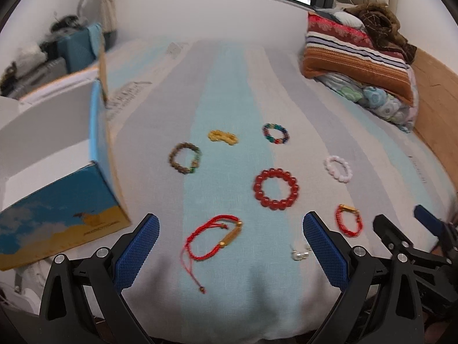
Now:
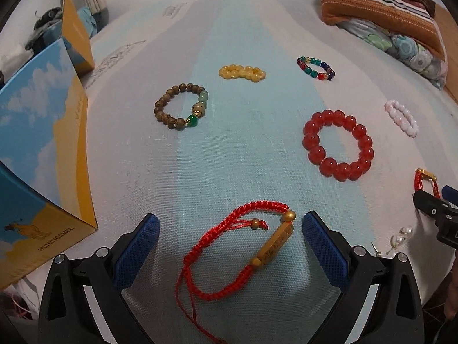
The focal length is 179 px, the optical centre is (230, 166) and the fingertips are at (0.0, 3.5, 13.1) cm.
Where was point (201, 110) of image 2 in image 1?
[197, 163]
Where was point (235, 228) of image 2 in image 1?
[212, 227]
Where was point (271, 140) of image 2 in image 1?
[236, 184]
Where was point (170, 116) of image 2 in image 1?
[179, 165]
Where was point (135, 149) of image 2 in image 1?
[158, 181]
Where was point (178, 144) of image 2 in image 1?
[184, 181]
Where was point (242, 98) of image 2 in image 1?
[222, 156]
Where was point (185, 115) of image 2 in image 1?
[187, 165]
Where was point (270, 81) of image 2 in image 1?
[241, 145]
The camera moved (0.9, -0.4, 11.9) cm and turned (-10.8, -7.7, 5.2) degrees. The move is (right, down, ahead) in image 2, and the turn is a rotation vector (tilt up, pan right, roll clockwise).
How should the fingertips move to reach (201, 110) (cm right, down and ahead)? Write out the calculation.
Match in image 1: (197, 163)
Lens distortion: too large to triangulate
Depth ~ 15.1 cm
Right of the camera ~ -2.6 cm
Down from the camera ~ -5.0 cm
From the fingertips = (right, down, depth) - fingertips = (-2.6, -5.0, 15.1) - (0.0, 3.5, 13.1) = (-2.6, -8.5, 2.0) cm
Between the fingers? no
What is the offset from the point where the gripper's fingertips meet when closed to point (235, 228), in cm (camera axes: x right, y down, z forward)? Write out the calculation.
Match in image 1: (212, 227)
Lens distortion: too large to triangulate
Depth ~ 10.4 cm
Right of the camera = (x - centre x) * depth / focal length = (235 - 230) * 10.4 / 179 = 0.3 cm
Down from the camera = (y - centre y) * depth / focal length = (228 - 166) * 10.4 / 179 = 3.6 cm
From the fingertips = (right, down, depth) - fingertips = (0.3, 3.6, 10.4) - (0.0, 3.5, 13.1) = (0.3, 0.1, -2.7) cm
Between the fingers? maybe
